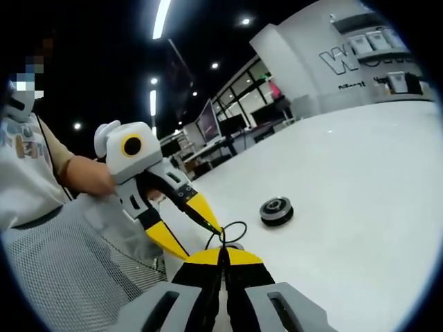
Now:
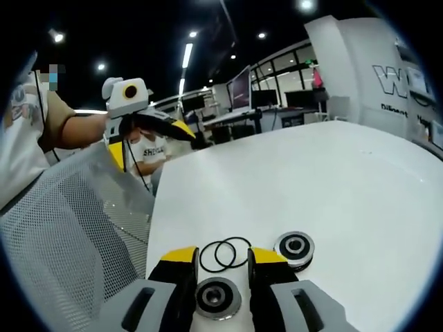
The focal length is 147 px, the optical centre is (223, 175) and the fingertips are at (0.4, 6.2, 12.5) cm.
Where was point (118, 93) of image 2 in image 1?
[115, 149]
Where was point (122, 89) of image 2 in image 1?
[120, 144]
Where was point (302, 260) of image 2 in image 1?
[282, 211]
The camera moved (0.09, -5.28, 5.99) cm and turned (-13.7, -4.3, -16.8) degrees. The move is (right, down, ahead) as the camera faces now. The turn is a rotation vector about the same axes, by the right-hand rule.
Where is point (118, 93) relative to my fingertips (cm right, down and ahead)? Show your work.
In image 1: (115, 149)
Lens distortion: too large to triangulate
Depth: about 16.4 cm
Right of the camera: about -17.1 cm
Down from the camera: about -13.4 cm
From the fingertips = (right, down, depth) - fingertips = (-17.1, -13.4, 16.4) - (0.4, 6.2, 12.5) = (-17.5, -19.6, 3.9) cm
Would closing now pinch that exact spot? no
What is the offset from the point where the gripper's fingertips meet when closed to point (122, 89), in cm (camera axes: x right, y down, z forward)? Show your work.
In image 1: (120, 144)
Lens distortion: too large to triangulate
Depth: about 16.7 cm
Right of the camera: about -16.6 cm
Down from the camera: about -14.1 cm
From the fingertips = (right, down, depth) - fingertips = (-16.6, -14.1, 16.7) - (0.4, 6.2, 12.5) = (-17.0, -20.3, 4.2) cm
Would closing now pinch that exact spot? no
